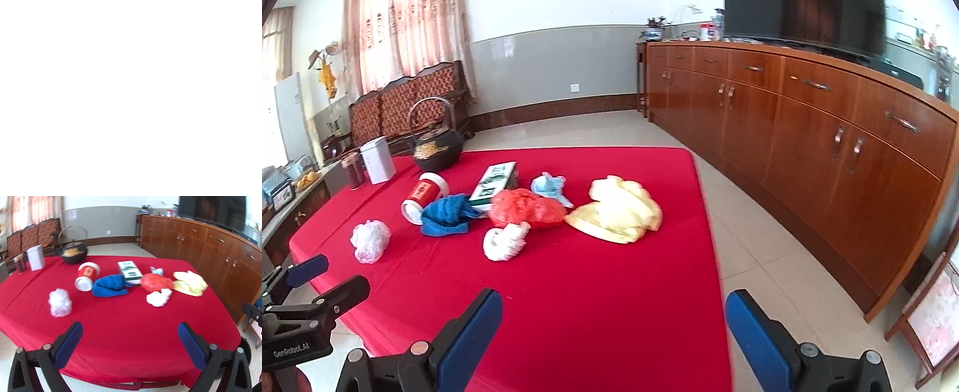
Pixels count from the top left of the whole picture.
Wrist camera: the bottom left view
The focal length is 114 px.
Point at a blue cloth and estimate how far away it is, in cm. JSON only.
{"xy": [110, 285], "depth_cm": 31.6}
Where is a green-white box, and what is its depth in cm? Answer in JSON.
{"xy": [129, 272], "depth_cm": 37.0}
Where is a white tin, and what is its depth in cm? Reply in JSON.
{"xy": [36, 258], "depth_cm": 43.0}
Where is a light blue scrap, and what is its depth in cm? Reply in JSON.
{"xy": [157, 271], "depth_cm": 37.0}
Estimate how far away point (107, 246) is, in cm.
244.8
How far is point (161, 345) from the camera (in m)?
0.203
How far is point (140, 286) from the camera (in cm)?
36.7
